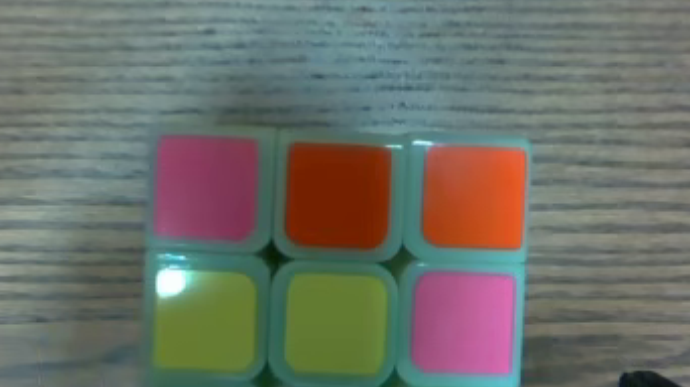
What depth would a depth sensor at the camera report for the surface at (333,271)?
9.4cm
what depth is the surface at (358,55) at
14.9cm
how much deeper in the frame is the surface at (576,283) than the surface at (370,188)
6.3cm
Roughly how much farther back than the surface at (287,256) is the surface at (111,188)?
5.2cm
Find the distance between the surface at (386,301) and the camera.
9.5cm
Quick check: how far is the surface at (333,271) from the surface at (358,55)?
7.0cm
